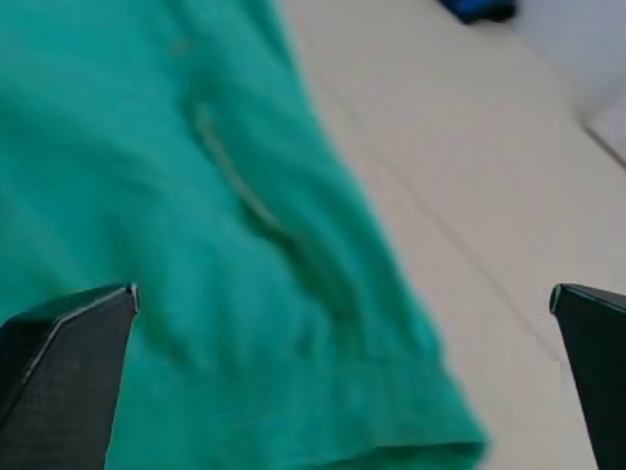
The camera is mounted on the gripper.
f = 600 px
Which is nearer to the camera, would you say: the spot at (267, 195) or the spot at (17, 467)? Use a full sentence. Between the spot at (267, 195) and the spot at (17, 467), the one more in the foreground is the spot at (17, 467).
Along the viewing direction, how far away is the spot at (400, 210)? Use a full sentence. The image puts the spot at (400, 210) at a depth of 30.0 centimetres.
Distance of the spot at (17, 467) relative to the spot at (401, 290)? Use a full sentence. The direct distance between the spot at (401, 290) and the spot at (17, 467) works out to 17.7 centimetres.
